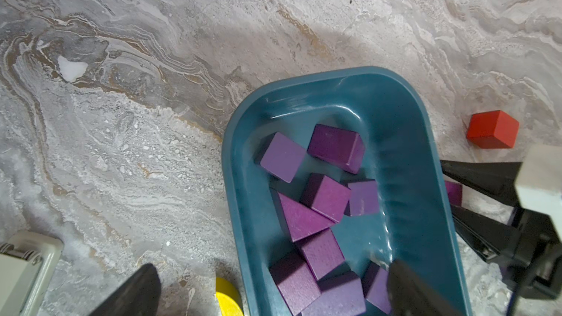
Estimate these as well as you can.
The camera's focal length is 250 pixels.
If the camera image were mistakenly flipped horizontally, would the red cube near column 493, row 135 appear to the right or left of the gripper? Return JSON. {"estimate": "left"}
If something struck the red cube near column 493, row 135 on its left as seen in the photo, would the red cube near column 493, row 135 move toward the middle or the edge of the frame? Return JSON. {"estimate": "the edge"}
